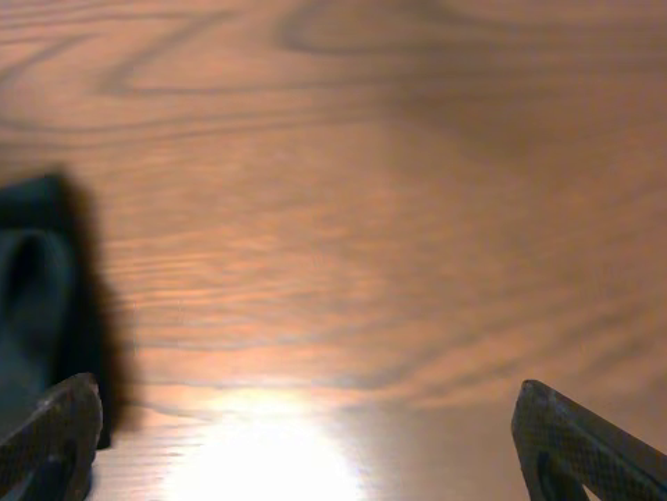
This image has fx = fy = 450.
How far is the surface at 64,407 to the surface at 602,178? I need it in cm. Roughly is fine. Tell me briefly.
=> Approximately 31 cm.
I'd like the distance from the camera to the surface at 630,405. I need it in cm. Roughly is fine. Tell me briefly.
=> Looks like 28 cm.
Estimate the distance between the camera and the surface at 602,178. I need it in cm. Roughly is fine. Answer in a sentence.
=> I'd estimate 29 cm.
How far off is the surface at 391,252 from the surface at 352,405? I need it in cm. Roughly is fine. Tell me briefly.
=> 10 cm
